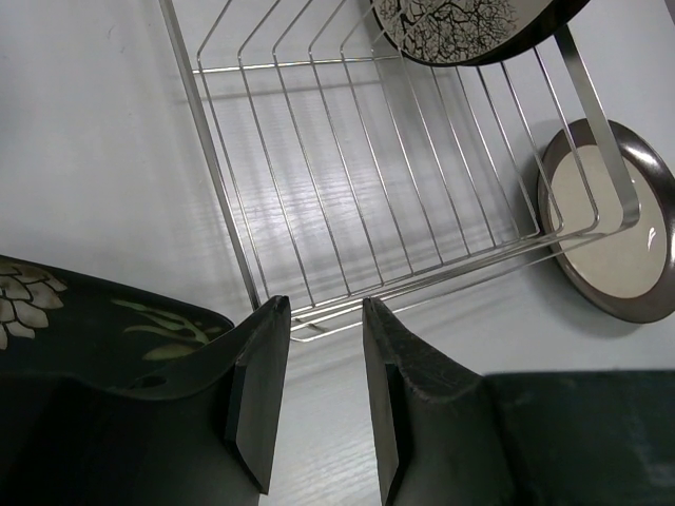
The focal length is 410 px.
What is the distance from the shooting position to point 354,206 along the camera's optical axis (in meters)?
0.352

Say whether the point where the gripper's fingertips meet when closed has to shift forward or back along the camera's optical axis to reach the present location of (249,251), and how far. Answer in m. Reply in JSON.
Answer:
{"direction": "forward", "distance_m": 0.164}

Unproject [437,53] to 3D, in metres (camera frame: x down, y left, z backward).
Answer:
(-0.174, -0.082, -0.346)

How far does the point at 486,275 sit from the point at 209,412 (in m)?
0.362

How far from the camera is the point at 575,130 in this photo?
1.446 ft

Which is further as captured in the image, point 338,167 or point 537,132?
point 537,132

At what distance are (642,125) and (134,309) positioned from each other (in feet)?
2.017

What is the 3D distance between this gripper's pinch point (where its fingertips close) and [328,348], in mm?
180

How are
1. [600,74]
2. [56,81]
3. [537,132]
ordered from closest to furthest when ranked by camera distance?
1. [56,81]
2. [537,132]
3. [600,74]

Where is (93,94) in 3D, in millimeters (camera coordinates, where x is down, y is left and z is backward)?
(-120, 181, -299)

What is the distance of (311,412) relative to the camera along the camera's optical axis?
0.306m

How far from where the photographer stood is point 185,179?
30.9cm

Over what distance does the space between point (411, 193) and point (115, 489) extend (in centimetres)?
35.3

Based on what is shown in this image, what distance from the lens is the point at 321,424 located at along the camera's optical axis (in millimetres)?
307

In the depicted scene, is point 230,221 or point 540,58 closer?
point 230,221

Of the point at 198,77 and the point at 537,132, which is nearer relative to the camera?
the point at 198,77

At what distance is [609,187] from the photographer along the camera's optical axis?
17.67 inches

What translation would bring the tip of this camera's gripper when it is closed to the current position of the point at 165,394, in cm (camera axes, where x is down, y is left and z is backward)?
(0.4, 2.1, 8.7)

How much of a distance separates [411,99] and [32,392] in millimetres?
413

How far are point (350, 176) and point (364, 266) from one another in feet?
0.260

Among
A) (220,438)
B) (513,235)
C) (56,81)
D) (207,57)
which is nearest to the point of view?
(220,438)

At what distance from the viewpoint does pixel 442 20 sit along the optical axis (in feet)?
1.121

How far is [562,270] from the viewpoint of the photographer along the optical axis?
0.389 meters

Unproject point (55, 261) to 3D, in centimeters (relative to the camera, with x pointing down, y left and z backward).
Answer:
(0.2, 18.8, -26.9)

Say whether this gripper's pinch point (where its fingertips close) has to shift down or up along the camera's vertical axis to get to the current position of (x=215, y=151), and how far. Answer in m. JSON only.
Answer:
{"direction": "up", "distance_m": 0.100}

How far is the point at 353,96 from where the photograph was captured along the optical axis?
37.6 cm

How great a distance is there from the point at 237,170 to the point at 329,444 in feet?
0.723
